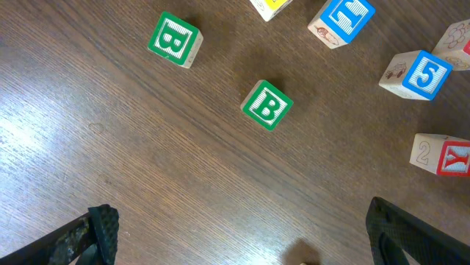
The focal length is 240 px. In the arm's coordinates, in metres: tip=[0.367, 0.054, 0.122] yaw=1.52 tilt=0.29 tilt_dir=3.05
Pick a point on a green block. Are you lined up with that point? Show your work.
Green block: at (266, 105)
Going straight down, the gripper lands at: (232, 145)
Offset right in the picture: about 0.026 m
Offset up in the picture: about 0.038 m
Picture right, in the arm's axes = (cos(yaw), sin(yaw)) = (cos(1.52), sin(1.52)) = (0.051, 0.999)
Picture up, in the arm's axes = (-sin(yaw), cos(yaw)) = (-0.999, 0.051)
Move = offset right * picture right + offset up * picture up = 0.026 * (0.051, 0.999) + 0.038 * (-0.999, 0.051) = (-0.037, 0.028) m
Goal = tip + move = (0.367, 0.054) + (-0.037, 0.028) = (0.330, 0.082) m
Distance to move = sqrt((-0.037)^2 + 0.028^2) = 0.046 m
Lined up (within 0.02 m)? 0.046 >= 0.02, so no
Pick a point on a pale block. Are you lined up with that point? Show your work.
Pale block: at (441, 151)
Going straight down, the gripper lands at: (232, 145)
Offset right in the picture: about 0.175 m
Offset up in the picture: about 0.003 m
Picture right, in the arm's axes = (cos(yaw), sin(yaw)) = (cos(1.52), sin(1.52)) = (0.051, 0.999)
Picture up, in the arm's axes = (-sin(yaw), cos(yaw)) = (-0.999, 0.051)
Move = offset right * picture right + offset up * picture up = 0.175 * (0.051, 0.999) + 0.003 * (-0.999, 0.051) = (0.006, 0.175) m
Goal = tip + move = (0.367, 0.054) + (0.006, 0.175) = (0.373, 0.229) m
Distance to move = sqrt(0.006^2 + 0.175^2) = 0.175 m
Lined up (within 0.02 m)? 0.175 >= 0.02, so no
